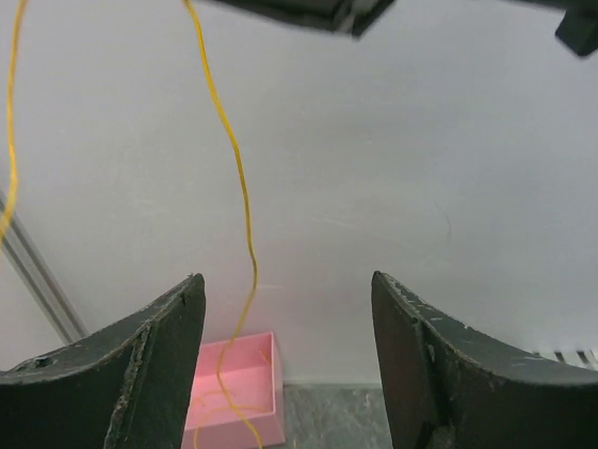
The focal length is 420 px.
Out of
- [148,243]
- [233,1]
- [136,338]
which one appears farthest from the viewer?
[148,243]

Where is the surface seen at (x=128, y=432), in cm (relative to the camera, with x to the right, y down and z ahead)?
(-3.3, 4.0, 7.9)

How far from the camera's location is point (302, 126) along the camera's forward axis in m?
0.490

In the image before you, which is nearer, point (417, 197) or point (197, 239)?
point (417, 197)

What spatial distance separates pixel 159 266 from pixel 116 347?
0.566m

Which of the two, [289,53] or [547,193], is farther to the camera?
[547,193]

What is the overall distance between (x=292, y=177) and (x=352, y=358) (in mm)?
325

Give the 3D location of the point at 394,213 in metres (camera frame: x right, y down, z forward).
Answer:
(0.122, -0.014, 0.534)

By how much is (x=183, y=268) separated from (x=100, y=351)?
21.82 inches

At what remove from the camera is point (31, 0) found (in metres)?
0.458

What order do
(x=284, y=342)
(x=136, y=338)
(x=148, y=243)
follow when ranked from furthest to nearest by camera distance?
(x=284, y=342) > (x=148, y=243) > (x=136, y=338)

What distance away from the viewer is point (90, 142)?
0.530m

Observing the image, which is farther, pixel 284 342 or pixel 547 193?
pixel 284 342

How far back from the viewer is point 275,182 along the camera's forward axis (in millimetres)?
530

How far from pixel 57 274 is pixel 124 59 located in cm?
37.1

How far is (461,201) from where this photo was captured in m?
0.514

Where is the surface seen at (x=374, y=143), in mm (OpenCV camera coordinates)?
(88, -95, 491)

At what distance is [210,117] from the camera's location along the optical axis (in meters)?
0.498

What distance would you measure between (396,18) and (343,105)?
100 mm

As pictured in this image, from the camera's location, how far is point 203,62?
46.5 centimetres

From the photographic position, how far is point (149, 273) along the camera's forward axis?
63.0 centimetres

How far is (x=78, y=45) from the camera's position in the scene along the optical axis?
0.474 metres

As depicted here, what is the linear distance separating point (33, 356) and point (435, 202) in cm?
67.9
